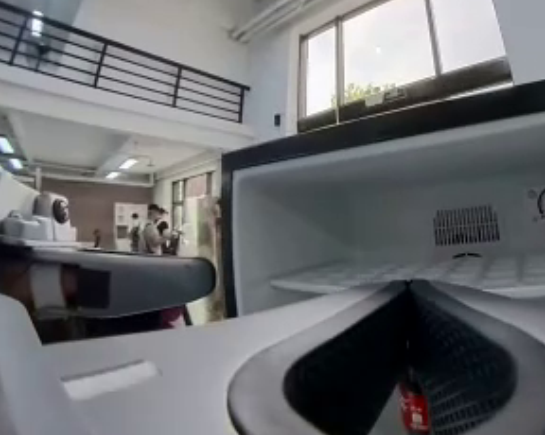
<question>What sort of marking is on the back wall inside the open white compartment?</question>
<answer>a dark slotted vent grille</answer>
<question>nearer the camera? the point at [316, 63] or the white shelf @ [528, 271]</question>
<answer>the white shelf @ [528, 271]</answer>
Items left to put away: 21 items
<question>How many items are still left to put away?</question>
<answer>21 items</answer>
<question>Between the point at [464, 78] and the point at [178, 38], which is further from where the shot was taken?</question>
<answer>the point at [178, 38]</answer>
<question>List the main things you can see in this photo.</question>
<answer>gripper, open white compartment, shelf, red object, window, railing, people</answer>
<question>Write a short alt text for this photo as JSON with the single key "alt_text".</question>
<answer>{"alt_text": "View from a gripper in front of an open white compartment, with people and an upper-level railing in the background"}</answer>
